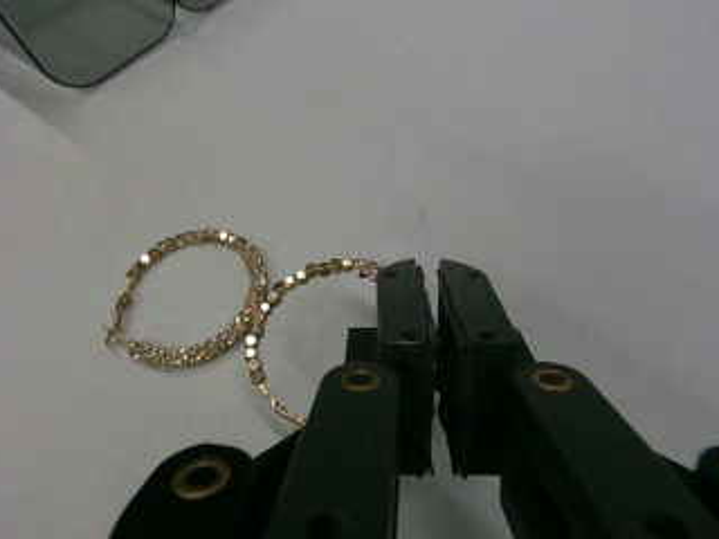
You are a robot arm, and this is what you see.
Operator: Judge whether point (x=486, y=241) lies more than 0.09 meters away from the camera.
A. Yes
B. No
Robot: A.
